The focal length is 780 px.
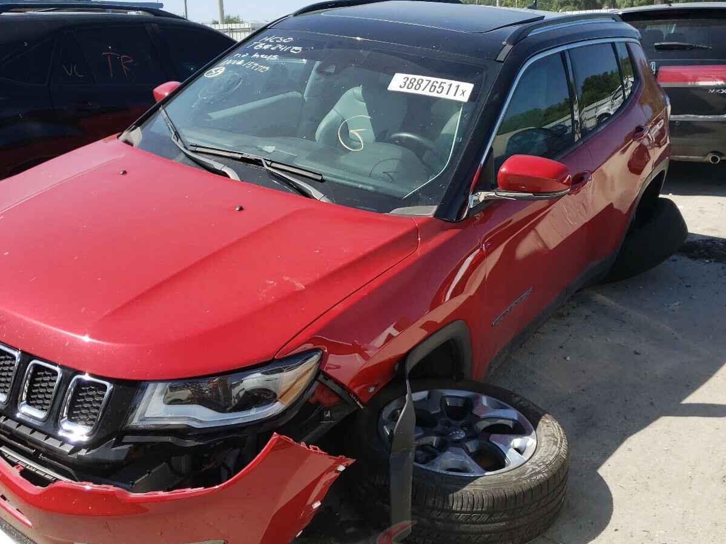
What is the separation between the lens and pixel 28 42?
515cm

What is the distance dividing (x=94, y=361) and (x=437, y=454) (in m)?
1.32

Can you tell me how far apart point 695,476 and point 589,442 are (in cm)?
46

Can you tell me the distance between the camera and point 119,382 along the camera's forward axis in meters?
2.00

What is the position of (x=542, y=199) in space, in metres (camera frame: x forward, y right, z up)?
(3.25, 0.75, 0.30)

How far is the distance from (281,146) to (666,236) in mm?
3013

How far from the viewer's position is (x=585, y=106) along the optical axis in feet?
13.5

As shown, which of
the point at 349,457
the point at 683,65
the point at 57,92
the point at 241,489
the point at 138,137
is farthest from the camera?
the point at 683,65

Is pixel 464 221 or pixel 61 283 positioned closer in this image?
pixel 61 283

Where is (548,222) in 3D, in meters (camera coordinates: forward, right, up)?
(3.64, 0.87, 0.23)

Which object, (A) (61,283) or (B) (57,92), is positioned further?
(B) (57,92)

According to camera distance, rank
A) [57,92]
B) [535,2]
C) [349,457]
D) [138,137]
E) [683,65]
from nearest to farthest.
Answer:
[349,457] < [138,137] < [57,92] < [535,2] < [683,65]

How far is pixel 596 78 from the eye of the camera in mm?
4314

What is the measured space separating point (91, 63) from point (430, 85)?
126 inches

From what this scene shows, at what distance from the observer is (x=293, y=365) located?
2.15 metres

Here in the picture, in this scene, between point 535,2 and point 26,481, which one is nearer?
point 26,481

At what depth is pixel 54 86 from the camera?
5190 mm

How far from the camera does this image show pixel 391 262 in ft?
8.51

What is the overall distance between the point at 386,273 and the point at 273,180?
72cm

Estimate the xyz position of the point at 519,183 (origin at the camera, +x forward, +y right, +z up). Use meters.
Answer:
(2.94, 0.59, 0.34)

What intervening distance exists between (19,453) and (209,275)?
72 cm

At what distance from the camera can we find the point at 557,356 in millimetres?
4402

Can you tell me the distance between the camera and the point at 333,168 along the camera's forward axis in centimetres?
309
